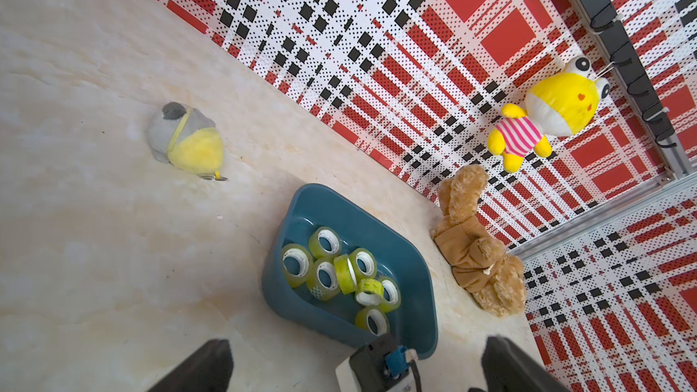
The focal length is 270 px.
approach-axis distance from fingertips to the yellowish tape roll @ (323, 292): 19.8 centimetres
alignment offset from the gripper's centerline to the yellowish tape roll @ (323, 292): left by 4.1 centimetres, then down by 17.1 centimetres
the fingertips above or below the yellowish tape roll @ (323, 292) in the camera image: below
